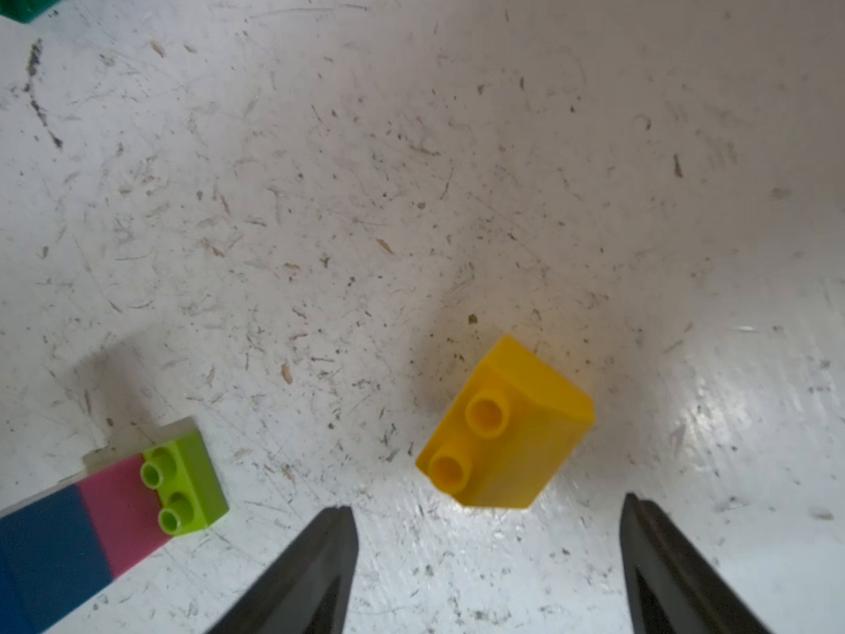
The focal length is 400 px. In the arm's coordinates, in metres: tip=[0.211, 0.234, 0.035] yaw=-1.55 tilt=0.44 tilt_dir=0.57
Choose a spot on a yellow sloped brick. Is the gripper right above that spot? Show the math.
Yellow sloped brick: at (509, 430)
Going straight down, the gripper lands at: (489, 515)
Gap right in the image ≈ 0.006 m
Gap up in the image ≈ 0.023 m
Image right, in the arm's axes = (cos(yaw), sin(yaw)) = (cos(-1.55), sin(-1.55)) = (0.021, -1.000)
Image up, in the arm's axes = (-sin(yaw), cos(yaw)) = (1.000, 0.021)
Move = gap right × image right + gap up × image up = 0.006 × (0.021, -1.000) + 0.023 × (1.000, 0.021) = (0.023, -0.006) m
Goal = tip + move = (0.211, 0.234) + (0.023, -0.006) = (0.234, 0.228) m
Length of the move = √(0.023² + (-0.006)²) = 0.024 m
Lined up (within 0.02 m)? 0.024 ≥ 0.02, so no
